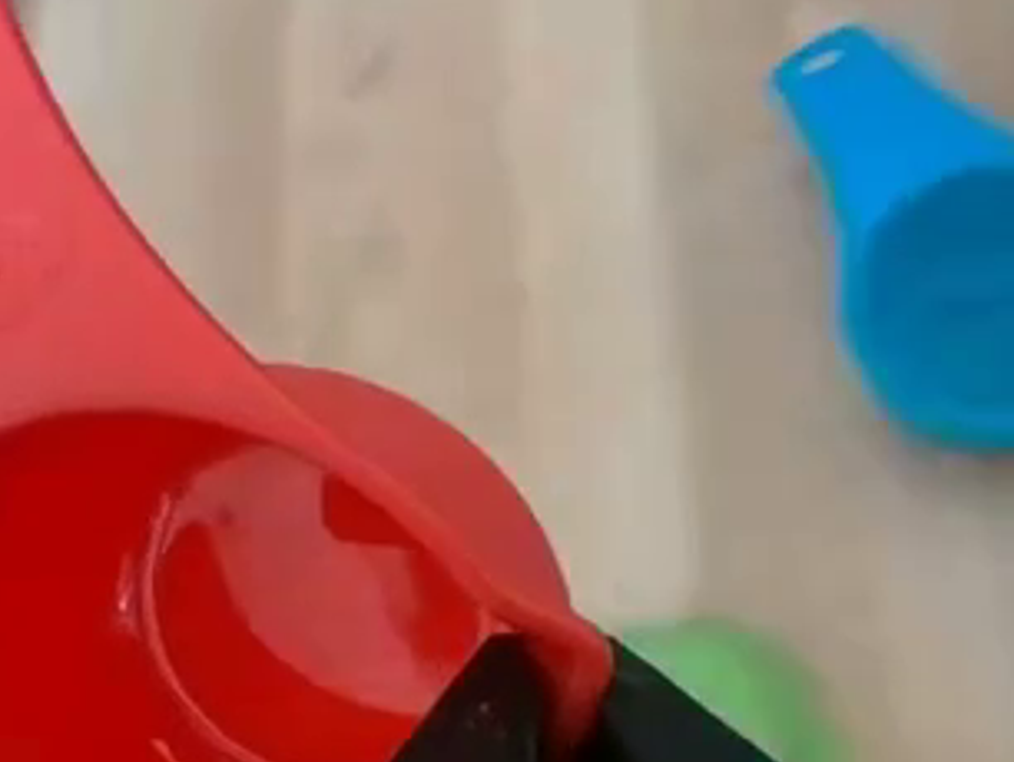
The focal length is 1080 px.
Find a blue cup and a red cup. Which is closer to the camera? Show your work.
Blue cup: pixel (1005, 243), depth: about 27.9 cm
Red cup: pixel (173, 558), depth: about 12.9 cm
Compare the depths: 12.9 < 27.9
Closer: red cup
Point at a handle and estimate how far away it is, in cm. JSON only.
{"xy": [886, 127], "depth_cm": 27.8}
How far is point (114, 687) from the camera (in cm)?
12.8
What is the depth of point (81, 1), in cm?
48.2
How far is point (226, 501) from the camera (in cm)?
12.7
